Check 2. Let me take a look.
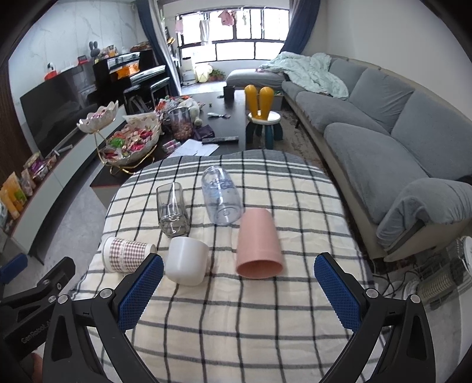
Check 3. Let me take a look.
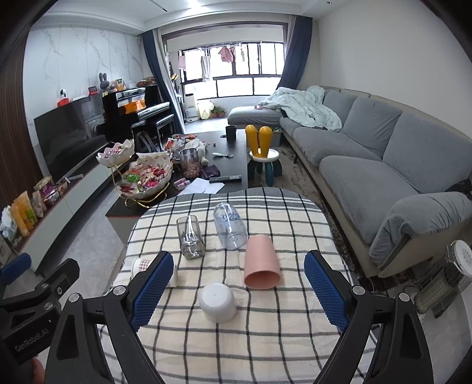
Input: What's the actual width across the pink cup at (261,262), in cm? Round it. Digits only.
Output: 7
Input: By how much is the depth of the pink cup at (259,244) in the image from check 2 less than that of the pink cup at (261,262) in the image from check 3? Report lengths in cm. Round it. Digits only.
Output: 7
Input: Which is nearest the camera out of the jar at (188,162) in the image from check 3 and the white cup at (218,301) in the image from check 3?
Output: white cup
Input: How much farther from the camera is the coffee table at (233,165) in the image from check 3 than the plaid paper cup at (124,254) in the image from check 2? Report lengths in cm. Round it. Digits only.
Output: 78
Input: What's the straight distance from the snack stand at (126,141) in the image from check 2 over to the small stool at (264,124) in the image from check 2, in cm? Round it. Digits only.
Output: 100
